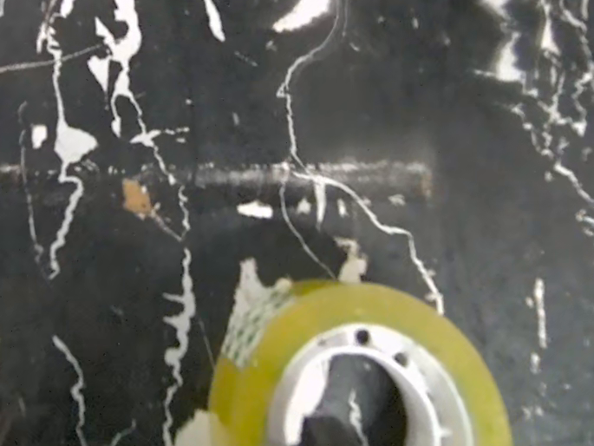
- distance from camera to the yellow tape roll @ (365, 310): 4.5 inches
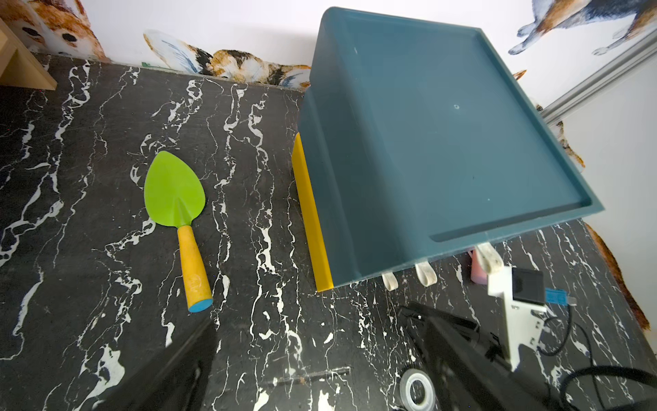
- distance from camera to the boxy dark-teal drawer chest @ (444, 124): 6.9 inches
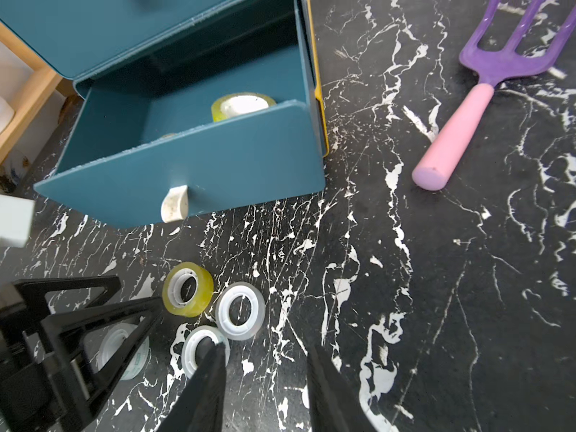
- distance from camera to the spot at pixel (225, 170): 5.3 inches
